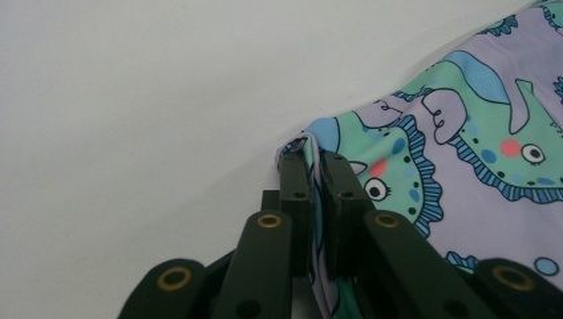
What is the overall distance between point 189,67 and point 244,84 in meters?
0.030

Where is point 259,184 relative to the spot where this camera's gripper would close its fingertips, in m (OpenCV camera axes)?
(-0.018, 0.002, 0.000)

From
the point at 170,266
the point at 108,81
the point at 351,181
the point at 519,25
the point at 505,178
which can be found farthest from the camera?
the point at 519,25

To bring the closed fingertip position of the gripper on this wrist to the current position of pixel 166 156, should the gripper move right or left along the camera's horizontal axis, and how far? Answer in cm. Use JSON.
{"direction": "left", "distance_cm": 5.6}

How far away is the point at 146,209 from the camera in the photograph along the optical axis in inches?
4.13

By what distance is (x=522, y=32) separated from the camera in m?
0.156

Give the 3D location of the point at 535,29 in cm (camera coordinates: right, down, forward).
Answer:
(14.2, -7.3, 16.0)

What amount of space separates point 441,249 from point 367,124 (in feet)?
0.159

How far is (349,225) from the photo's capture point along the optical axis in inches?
2.95

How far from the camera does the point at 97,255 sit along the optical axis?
96mm

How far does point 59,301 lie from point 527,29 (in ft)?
0.807

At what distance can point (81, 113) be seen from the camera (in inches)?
4.88

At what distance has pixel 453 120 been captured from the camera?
0.112m

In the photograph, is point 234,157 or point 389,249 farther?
point 234,157

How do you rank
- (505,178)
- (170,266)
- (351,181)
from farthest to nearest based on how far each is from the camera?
(505,178), (351,181), (170,266)

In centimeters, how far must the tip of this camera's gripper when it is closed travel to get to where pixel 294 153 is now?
1.7

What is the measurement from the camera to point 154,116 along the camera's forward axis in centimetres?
12.6

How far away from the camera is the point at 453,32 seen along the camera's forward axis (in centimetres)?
17.0

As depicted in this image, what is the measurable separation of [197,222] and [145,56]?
92mm

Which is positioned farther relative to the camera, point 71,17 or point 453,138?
point 71,17

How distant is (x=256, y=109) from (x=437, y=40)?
4.58 inches

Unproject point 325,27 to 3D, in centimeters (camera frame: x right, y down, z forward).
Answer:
(2.5, -7.6, 16.4)

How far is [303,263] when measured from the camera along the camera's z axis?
0.250 ft

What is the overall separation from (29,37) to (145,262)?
5.27 inches

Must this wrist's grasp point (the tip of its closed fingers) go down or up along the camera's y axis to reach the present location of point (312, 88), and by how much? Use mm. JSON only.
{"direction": "up", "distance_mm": 42}

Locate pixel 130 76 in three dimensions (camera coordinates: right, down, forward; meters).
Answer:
(-0.072, -0.040, 0.136)

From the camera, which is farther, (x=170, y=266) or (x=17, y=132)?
(x=17, y=132)
